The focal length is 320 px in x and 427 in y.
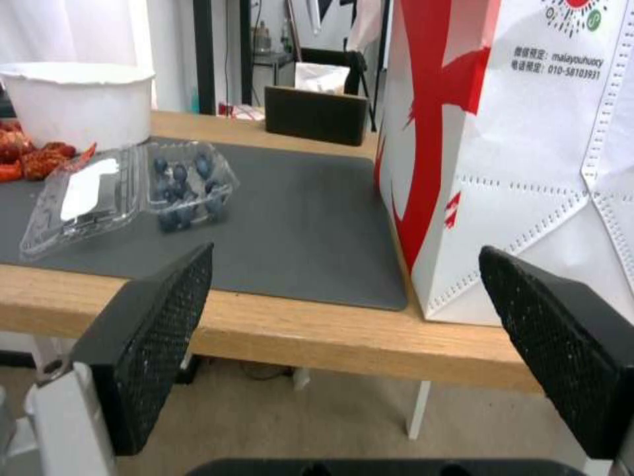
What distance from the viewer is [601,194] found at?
0.695 feet

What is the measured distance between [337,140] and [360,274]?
1.480 ft

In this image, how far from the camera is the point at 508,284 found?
0.328ft

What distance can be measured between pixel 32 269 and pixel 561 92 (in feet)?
1.397

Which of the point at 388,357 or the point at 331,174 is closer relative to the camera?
the point at 388,357

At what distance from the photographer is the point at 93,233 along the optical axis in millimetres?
321

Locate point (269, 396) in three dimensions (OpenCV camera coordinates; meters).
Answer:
(-0.182, 0.432, 1.190)

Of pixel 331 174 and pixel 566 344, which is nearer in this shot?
pixel 566 344

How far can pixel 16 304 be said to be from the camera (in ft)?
0.806

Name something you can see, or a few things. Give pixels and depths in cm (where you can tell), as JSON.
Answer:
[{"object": "red-and-white takeout bag", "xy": [516, 152], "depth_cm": 20.5}, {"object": "clear takeout container", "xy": [189, 188]}]

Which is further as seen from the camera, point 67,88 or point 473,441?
point 473,441

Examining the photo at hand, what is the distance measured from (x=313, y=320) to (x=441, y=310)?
98 millimetres

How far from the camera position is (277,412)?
1.143 meters

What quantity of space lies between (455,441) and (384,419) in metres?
0.253

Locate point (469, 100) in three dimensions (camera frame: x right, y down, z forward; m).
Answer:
(0.094, -0.066, 0.198)

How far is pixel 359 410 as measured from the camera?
3.890 ft

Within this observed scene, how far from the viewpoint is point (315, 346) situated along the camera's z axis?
0.230 meters

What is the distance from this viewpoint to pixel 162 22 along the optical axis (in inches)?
33.09
